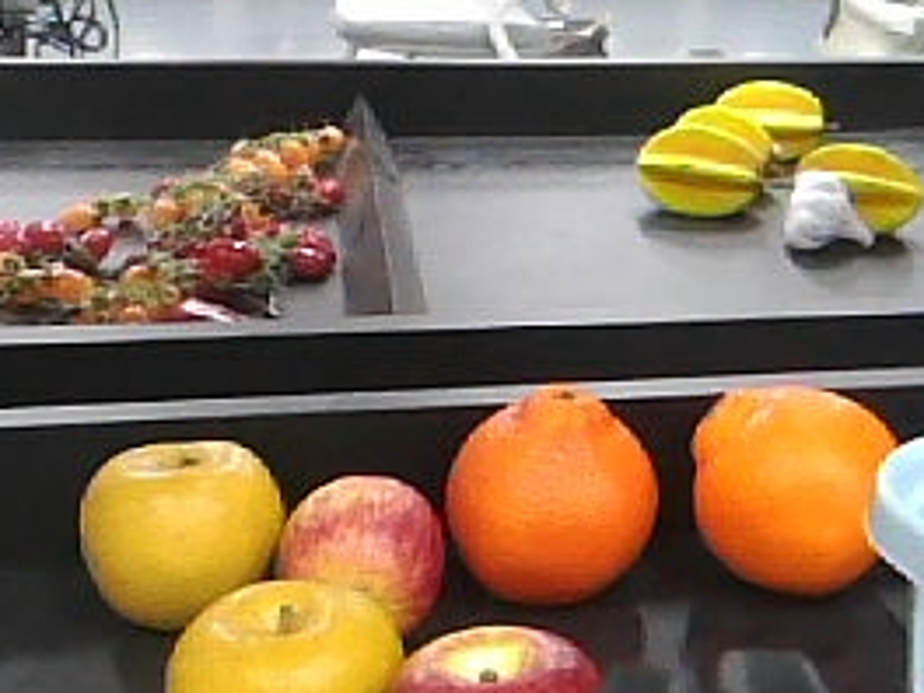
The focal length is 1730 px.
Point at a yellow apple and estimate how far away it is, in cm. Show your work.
Location: (180, 519)
Opposite edges: (92, 575), (265, 468)
Apparent size = sqrt((265 - 92)**2 + (575 - 468)**2) = 203 px
Physical size ~ 8.0 cm
Depth = focal length * physical size / apparent size = 1730 * 8.0 / 203 = 68.2 cm
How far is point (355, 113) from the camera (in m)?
1.477
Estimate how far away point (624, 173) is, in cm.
148.6
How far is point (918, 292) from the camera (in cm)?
120.4
